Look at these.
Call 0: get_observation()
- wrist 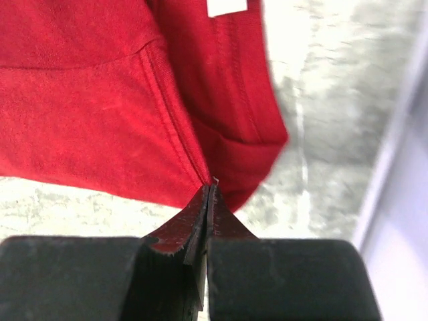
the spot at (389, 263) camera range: 202 mm
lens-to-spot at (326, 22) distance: 135 mm
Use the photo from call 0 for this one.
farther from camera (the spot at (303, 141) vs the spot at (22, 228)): the spot at (22, 228)
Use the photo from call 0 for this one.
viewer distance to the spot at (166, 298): 51 mm
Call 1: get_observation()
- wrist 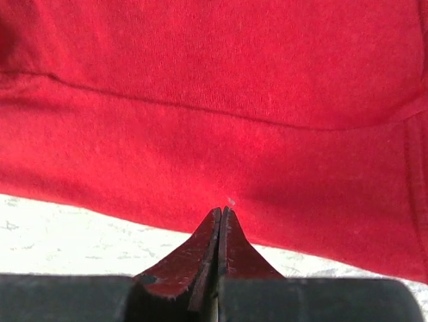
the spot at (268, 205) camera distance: 173 mm
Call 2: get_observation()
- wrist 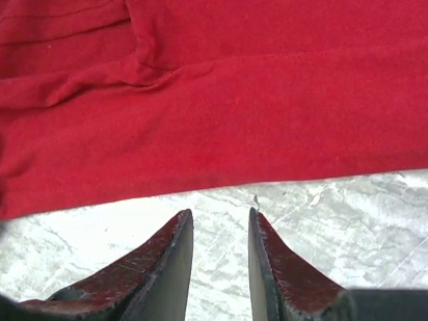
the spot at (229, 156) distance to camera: 266 mm
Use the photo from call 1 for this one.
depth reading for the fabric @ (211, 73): 157 mm
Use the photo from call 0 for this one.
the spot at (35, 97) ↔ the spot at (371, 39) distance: 206 mm
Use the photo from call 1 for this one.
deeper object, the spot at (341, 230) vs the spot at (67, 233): the spot at (67, 233)
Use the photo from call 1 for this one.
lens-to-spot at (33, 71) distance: 182 mm
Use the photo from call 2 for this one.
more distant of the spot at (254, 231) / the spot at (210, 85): the spot at (210, 85)
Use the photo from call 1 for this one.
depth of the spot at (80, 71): 170 mm
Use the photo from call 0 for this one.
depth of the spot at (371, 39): 136 mm
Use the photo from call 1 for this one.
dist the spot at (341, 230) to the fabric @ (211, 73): 101 mm
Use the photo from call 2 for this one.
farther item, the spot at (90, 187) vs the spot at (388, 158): the spot at (90, 187)
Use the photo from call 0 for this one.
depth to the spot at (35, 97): 172 mm
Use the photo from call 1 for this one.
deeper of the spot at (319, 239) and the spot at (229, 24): the spot at (319, 239)
